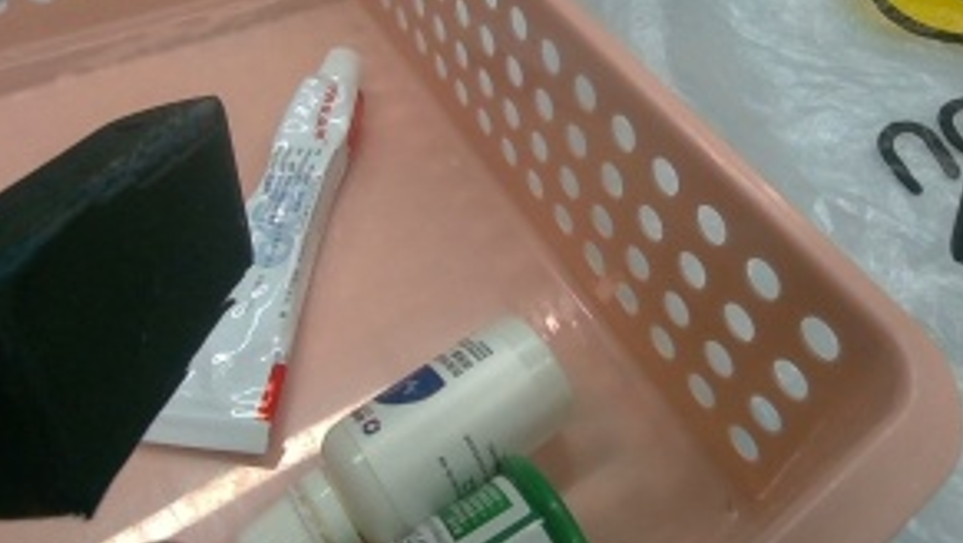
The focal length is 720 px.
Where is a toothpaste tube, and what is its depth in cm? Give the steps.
Location: (276, 249)
Opposite edges: (203, 449), (359, 91)
Size in pixels = √((359 - 203)² + (449 - 91)²) = 391 px
Real size ≈ 11.6 cm
Distance from the camera = focal length × real size / size in pixels = 720 × 11.6 / 391 = 21.4 cm
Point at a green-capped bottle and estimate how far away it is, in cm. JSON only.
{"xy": [504, 521], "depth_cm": 13.6}
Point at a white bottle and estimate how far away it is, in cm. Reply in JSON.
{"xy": [435, 422], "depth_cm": 15.3}
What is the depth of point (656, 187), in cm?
15.9
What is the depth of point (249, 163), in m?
0.24
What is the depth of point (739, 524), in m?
0.17
